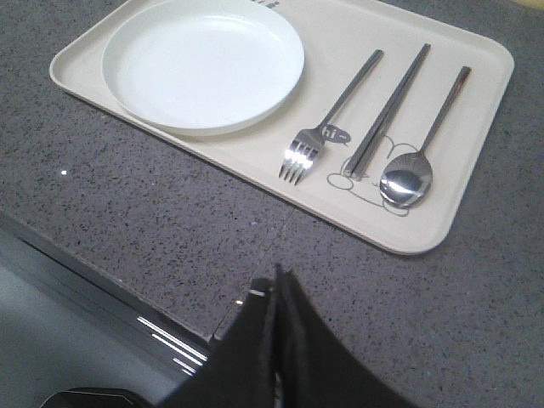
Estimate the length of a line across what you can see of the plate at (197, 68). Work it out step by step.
True span ≈ 18.1 cm
Opposite edges: (102, 68), (302, 68)
Span in the image = 302 − 102 = 200 px
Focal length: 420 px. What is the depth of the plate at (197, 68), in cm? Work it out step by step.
Distance = focal length × true span ÷ span in the image = 420 × 18.1 ÷ 200 = 38.0 cm
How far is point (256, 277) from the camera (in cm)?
29.2
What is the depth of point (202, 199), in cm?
32.7
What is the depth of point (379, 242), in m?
0.293
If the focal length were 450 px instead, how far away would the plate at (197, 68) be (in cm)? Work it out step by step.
Distance = focal length × true span ÷ span in the image = 450 × 18.1 ÷ 200 = 40.7 cm
